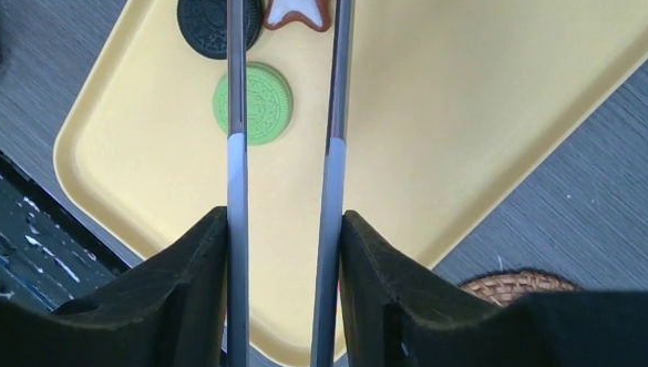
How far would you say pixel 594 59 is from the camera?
230mm

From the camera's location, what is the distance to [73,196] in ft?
0.97

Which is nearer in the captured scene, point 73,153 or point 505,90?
point 505,90

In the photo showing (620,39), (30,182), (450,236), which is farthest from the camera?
(30,182)

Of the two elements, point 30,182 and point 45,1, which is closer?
point 45,1

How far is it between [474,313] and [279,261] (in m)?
0.23

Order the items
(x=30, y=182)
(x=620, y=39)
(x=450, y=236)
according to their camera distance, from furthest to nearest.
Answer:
(x=30, y=182) → (x=450, y=236) → (x=620, y=39)

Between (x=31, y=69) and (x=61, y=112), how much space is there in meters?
0.03

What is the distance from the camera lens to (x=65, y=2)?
268 mm

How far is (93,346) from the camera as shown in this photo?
1.80 inches

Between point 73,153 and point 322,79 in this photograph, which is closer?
point 322,79

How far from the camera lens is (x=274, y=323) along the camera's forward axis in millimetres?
312

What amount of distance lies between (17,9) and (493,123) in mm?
285

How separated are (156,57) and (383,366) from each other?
0.786 feet

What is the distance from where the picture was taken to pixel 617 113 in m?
0.24

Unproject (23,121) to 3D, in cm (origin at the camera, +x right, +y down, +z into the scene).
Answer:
(-19.8, -4.1, 30.0)

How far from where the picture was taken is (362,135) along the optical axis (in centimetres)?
26.2

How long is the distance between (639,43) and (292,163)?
177 millimetres

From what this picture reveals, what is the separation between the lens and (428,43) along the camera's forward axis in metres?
0.24

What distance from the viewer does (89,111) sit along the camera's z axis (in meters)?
0.28

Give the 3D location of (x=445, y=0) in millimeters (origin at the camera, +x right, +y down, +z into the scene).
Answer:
(59, -89, 232)

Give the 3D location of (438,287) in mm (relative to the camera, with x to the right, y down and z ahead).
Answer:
(20, 18, 87)

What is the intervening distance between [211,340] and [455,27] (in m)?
0.19
